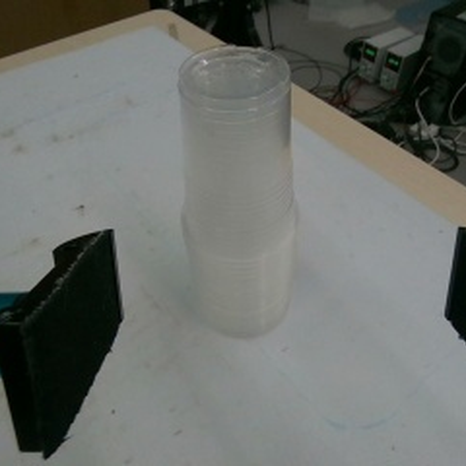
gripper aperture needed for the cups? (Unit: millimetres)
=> A grasp on the cups requires a jaw opening of about 55 mm.
